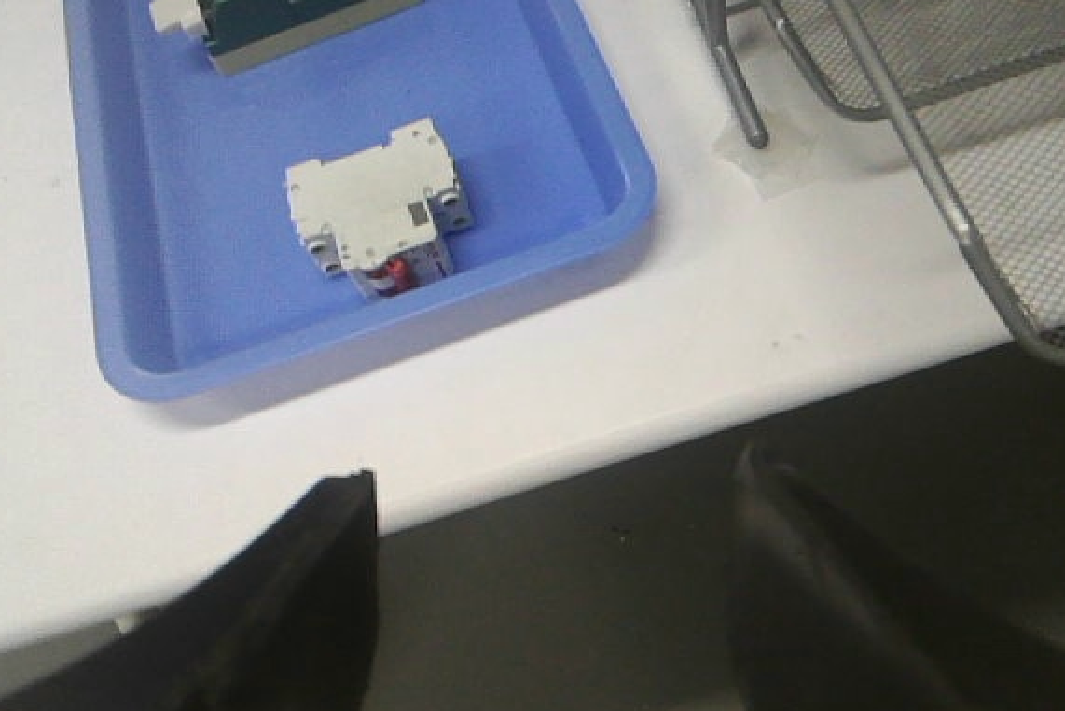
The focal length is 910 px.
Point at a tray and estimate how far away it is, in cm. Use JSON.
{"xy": [211, 293], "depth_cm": 44.4}
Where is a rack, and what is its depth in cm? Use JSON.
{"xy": [982, 30], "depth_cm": 42.9}
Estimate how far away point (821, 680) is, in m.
0.09
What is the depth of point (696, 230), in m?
0.42
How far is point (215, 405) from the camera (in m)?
0.42
